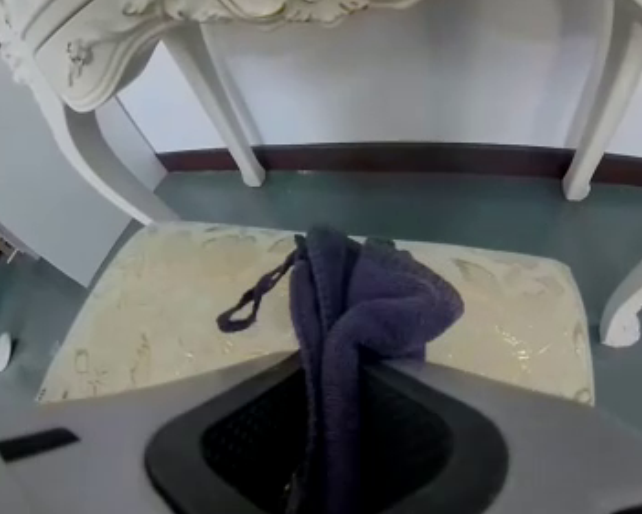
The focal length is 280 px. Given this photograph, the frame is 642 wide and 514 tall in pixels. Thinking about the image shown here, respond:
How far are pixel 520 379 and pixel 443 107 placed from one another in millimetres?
648

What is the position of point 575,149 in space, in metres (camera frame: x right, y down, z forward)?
(0.659, -0.255, 0.513)

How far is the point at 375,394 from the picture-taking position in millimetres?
87

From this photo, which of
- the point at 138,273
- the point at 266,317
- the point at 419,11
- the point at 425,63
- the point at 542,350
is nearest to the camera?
the point at 542,350

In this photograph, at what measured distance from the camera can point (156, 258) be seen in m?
0.192

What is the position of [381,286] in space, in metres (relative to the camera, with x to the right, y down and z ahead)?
(0.023, 0.012, 0.105)

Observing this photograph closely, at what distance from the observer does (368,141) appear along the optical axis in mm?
713

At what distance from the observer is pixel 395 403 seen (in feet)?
0.258

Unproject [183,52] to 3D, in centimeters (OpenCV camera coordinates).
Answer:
(-31.8, -44.8, 47.9)

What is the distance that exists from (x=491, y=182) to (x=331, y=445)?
77.6cm

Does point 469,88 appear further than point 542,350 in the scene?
Yes

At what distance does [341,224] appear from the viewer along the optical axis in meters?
0.723

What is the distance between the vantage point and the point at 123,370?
0.480 feet

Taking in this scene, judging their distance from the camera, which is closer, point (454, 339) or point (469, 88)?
point (454, 339)

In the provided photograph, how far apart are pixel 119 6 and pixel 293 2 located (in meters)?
0.159

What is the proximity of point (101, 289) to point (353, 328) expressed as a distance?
207 mm

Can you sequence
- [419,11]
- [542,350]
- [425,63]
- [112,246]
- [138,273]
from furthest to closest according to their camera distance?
[112,246]
[425,63]
[419,11]
[138,273]
[542,350]

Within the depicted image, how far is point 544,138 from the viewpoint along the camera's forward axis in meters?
0.529

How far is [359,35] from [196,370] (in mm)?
640

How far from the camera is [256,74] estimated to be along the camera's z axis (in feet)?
2.008

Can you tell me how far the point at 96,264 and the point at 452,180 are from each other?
47.78 inches

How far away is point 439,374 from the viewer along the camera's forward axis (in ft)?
0.272

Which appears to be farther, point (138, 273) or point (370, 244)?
point (138, 273)
